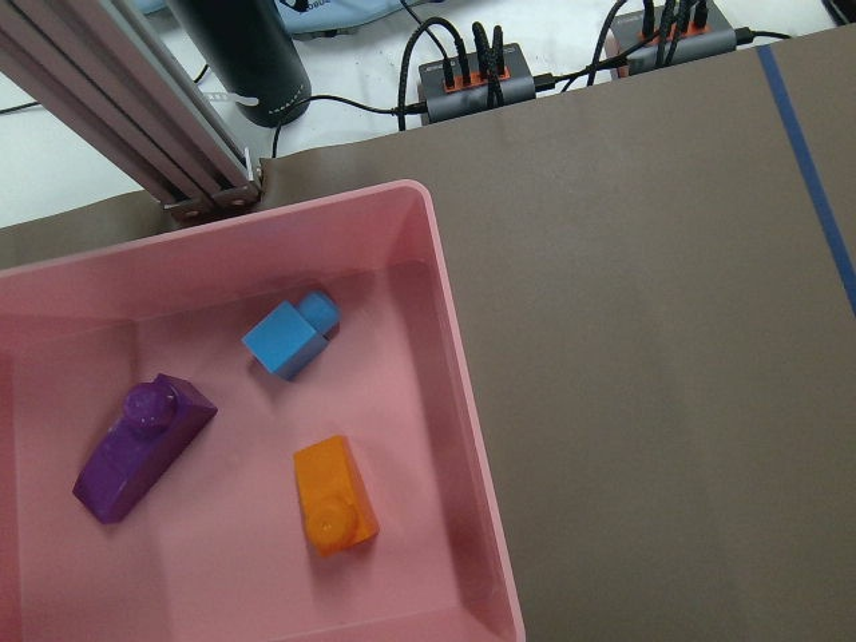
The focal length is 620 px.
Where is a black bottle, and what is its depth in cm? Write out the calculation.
Position in the image: (242, 39)
Endpoints: (214, 71), (282, 24)
Span in the image = sqrt((282 - 214)^2 + (71 - 24)^2) = 83 px
True span ≈ 6.9 cm
Distance from the camera = focal length * true span / span in the image = 620 * 6.9 / 83 = 51.5 cm
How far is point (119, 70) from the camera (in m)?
0.30
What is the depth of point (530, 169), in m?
0.44
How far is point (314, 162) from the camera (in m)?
0.45
